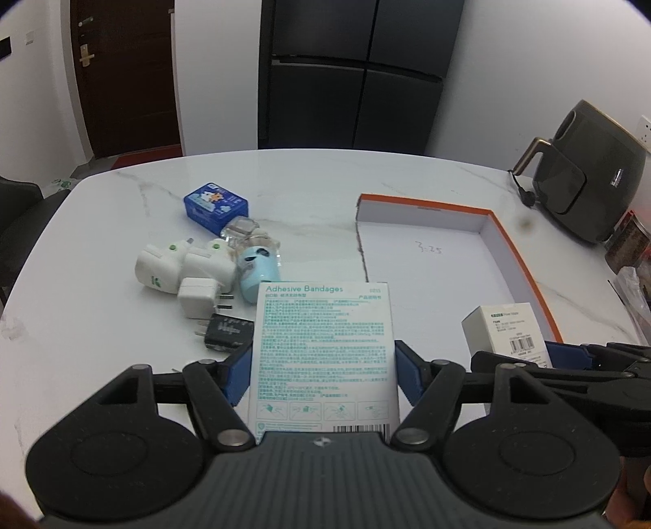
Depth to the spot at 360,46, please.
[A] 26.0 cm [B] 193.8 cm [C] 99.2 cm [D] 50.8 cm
[C] 99.2 cm
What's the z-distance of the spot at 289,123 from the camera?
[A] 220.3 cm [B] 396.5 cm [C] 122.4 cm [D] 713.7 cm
[C] 122.4 cm
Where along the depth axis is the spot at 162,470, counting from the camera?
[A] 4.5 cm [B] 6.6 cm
[A] 4.5 cm
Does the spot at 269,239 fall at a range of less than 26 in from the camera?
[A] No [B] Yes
[B] Yes
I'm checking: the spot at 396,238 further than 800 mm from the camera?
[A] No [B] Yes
[A] No
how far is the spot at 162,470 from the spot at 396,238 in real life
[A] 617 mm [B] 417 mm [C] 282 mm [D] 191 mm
[B] 417 mm
